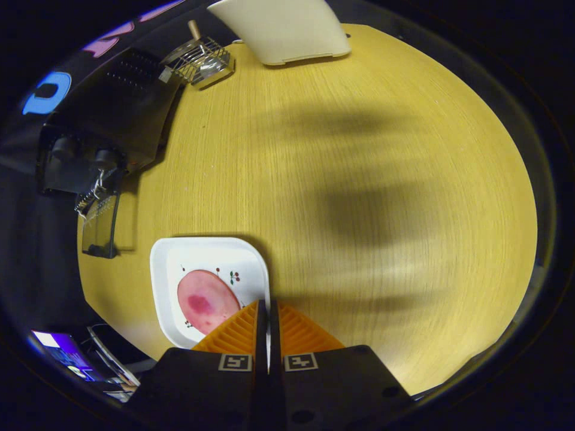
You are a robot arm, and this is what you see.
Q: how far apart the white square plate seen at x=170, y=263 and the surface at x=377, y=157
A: 24.5 cm
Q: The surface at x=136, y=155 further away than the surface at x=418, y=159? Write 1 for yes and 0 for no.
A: 1
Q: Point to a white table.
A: Not in frame
